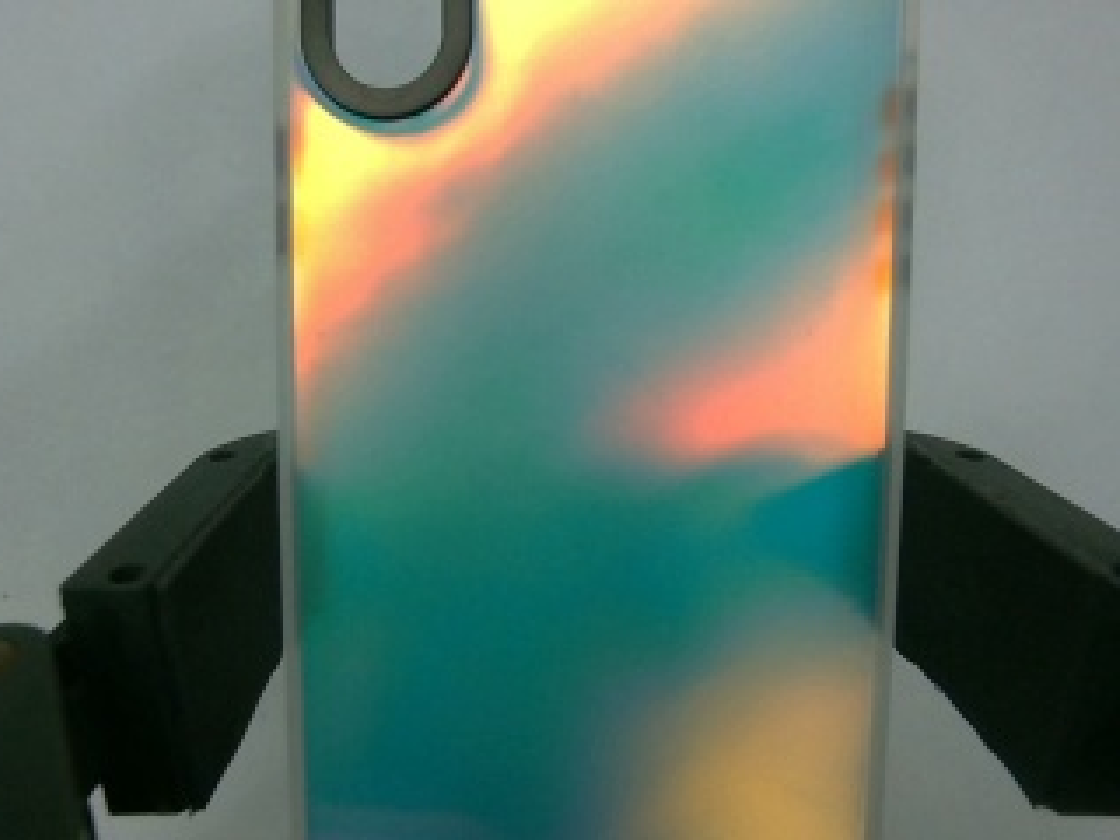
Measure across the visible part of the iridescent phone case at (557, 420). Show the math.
Physical span ≈ 6.4 cm
Edges: (285, 420), (901, 420)
Span in pixels = 901 - 285 = 616 px
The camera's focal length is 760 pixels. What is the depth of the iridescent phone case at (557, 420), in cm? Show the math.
Distance = focal length · physical span / span in pixels = 760 · 6.4 / 616 = 7.9 cm
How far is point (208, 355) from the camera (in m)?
0.141
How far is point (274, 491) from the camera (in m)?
0.086
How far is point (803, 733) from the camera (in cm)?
8.2
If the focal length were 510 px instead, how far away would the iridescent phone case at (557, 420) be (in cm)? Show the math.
Distance = focal length · physical span / span in pixels = 510 · 6.4 / 616 = 5.3 cm
